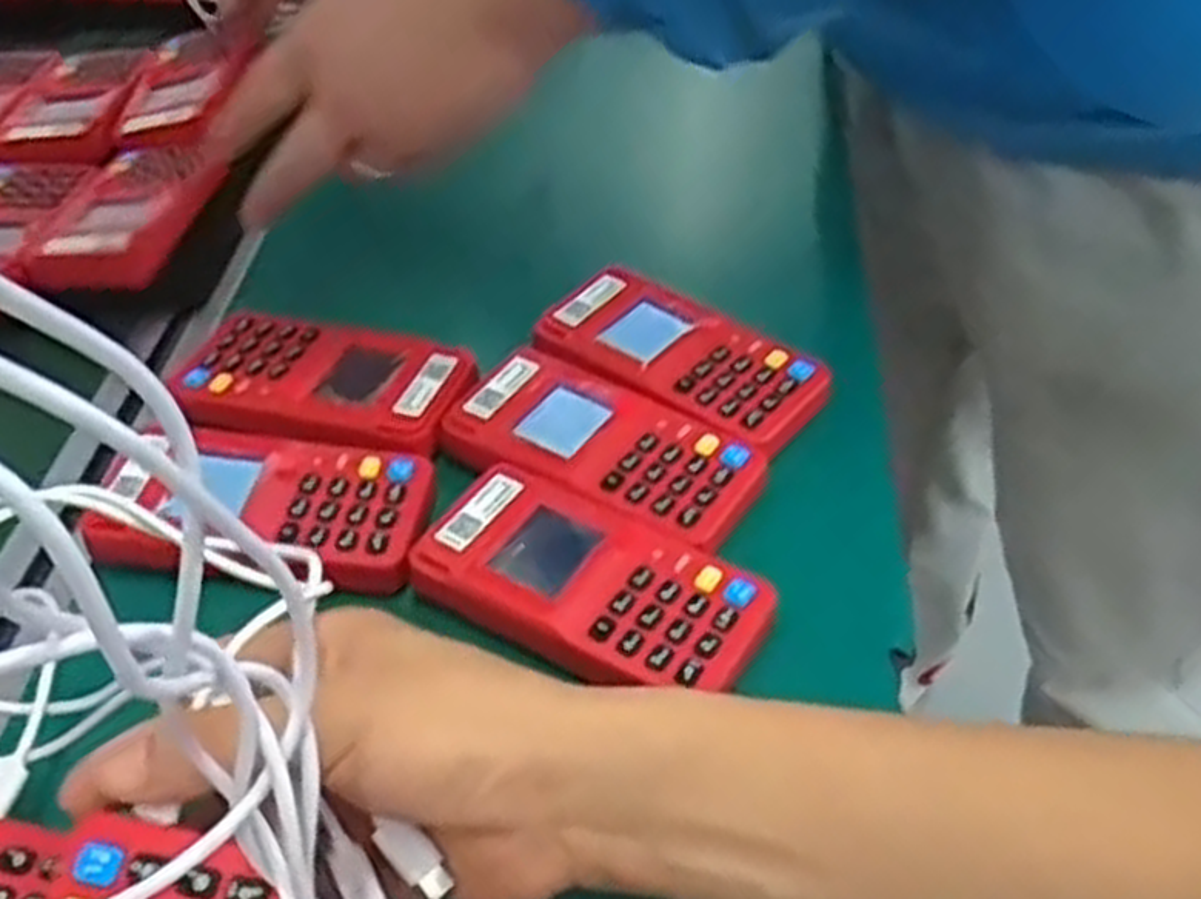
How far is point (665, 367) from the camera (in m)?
0.512
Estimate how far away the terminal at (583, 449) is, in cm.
49.3
